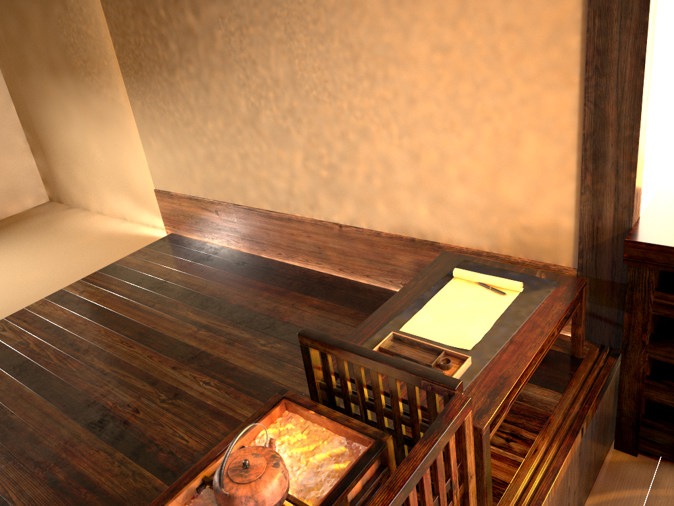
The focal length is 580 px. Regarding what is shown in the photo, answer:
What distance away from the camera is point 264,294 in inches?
122

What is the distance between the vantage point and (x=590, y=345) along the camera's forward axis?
234 centimetres

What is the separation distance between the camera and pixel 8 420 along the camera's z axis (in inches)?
95.9

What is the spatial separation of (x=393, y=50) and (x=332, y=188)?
2.60 feet

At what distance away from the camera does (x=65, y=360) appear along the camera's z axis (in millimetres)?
2783

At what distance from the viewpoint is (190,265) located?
354cm

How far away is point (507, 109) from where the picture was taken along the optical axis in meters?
2.19

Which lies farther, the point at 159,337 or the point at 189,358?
the point at 159,337

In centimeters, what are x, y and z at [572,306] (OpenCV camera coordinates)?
(87, 26, 216)

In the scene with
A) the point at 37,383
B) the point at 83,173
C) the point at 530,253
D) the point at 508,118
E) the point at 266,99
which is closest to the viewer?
the point at 508,118

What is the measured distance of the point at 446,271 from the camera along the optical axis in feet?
7.76

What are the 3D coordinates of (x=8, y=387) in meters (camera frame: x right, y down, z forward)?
(-1.49, 0.69, 2.65)

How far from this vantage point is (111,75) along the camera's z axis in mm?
3836

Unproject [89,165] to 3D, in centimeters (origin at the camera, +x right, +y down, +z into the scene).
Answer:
(-191, -55, 450)

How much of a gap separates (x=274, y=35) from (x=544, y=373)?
6.24ft

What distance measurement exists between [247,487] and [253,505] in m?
0.04

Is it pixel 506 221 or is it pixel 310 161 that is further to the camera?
pixel 310 161

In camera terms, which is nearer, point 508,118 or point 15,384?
point 508,118

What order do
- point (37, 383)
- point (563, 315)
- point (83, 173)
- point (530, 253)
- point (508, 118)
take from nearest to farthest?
1. point (563, 315)
2. point (508, 118)
3. point (530, 253)
4. point (37, 383)
5. point (83, 173)

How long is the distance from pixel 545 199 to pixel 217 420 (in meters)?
1.53

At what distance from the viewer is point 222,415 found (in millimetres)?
2276

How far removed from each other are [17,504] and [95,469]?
262 millimetres

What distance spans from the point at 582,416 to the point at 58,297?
112 inches
